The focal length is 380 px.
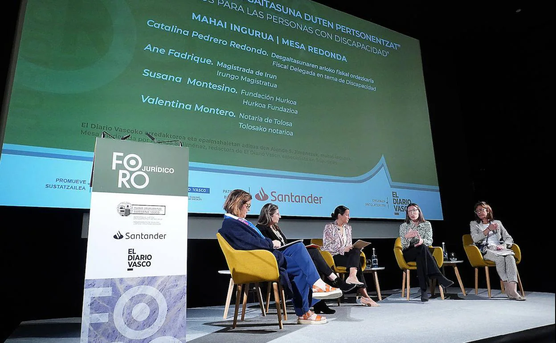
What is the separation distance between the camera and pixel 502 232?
4281mm

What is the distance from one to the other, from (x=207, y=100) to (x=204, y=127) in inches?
10.9

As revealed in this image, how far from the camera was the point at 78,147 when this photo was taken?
2.99 meters

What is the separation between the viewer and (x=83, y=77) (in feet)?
10.2

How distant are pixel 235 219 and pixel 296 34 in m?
2.58

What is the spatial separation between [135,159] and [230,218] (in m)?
1.10

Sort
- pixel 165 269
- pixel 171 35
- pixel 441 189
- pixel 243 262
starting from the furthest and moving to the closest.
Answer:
1. pixel 441 189
2. pixel 171 35
3. pixel 243 262
4. pixel 165 269

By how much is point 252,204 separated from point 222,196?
33 cm

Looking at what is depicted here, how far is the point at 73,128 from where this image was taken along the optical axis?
9.84ft

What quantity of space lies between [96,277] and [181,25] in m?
2.77

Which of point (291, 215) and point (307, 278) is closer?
point (307, 278)

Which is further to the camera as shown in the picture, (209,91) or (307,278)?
(209,91)

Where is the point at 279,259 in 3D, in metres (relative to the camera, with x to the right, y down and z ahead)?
(0.01, 0.64, 2.76)

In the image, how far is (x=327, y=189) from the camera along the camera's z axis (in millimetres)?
4176

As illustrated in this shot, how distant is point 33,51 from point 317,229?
10.0ft

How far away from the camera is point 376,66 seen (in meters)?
4.98

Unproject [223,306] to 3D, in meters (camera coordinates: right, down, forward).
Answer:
(-0.55, 1.36, 3.82)

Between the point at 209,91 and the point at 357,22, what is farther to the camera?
the point at 357,22

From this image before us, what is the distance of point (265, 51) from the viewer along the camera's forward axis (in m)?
4.14

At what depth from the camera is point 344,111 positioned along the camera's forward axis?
4551mm

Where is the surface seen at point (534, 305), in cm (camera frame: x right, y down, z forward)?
(242, 126, 358)

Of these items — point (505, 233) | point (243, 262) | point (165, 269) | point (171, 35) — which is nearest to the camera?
point (165, 269)

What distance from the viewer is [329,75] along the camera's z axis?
4527 millimetres
